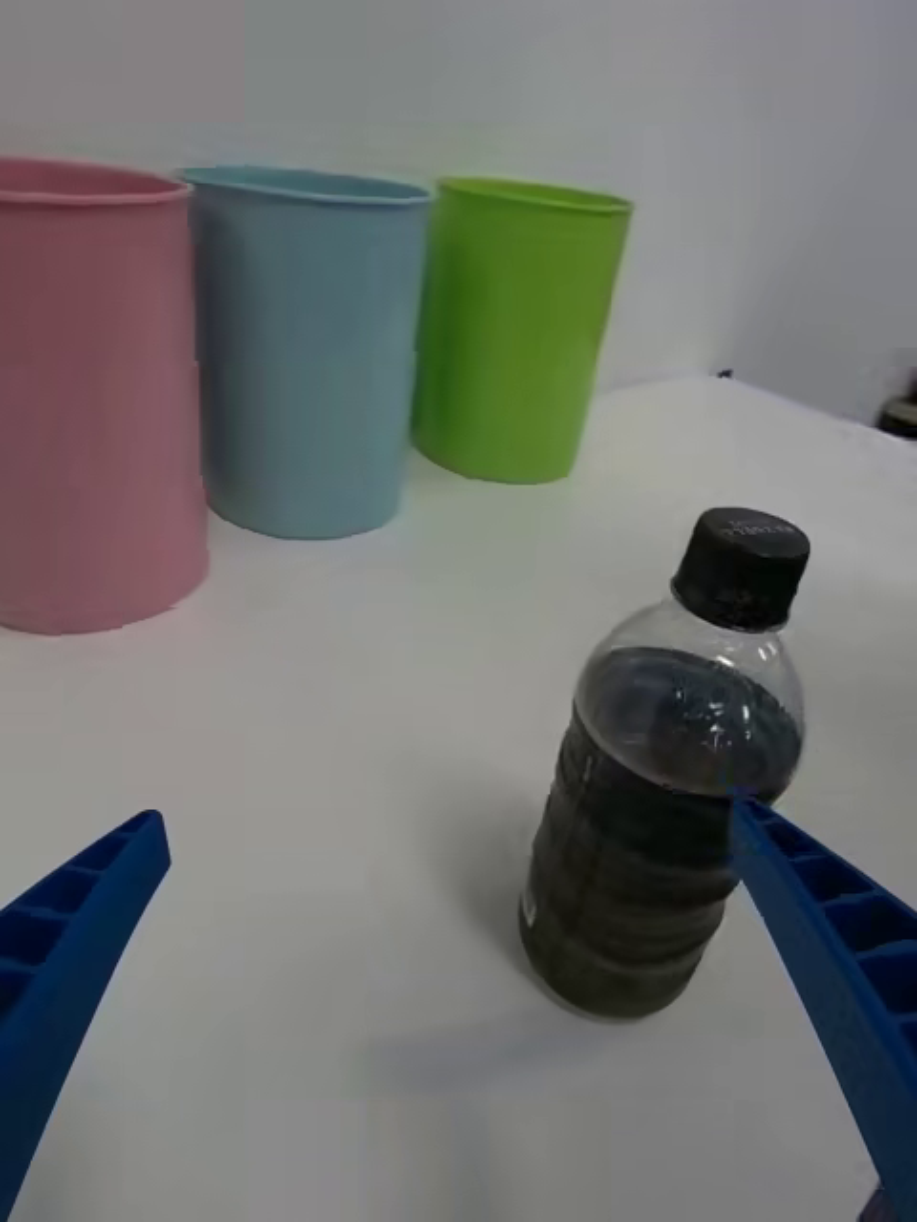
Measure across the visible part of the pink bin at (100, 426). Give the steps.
Real span ≈ 26.5 cm
Opposite edges: (104, 167), (104, 629)
Span in pixels = 629 − 167 = 462 px
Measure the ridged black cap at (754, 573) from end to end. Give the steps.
Real span ≈ 2.9 cm
Opposite edges: (687, 550), (795, 587)
Span in pixels = √((795 − 687)² + (587 − 550)²) = 114 px
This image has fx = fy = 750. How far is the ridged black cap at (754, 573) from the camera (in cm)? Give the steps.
Depth = focal length × real span / span in pixels = 750 × 2.9 / 114 = 19.1 cm
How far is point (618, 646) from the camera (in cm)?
22.3
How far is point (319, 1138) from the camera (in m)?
0.226
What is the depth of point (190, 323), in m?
0.408
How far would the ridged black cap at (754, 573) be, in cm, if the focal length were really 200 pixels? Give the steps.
Depth = focal length × real span / span in pixels = 200 × 2.9 / 114 = 5.1 cm
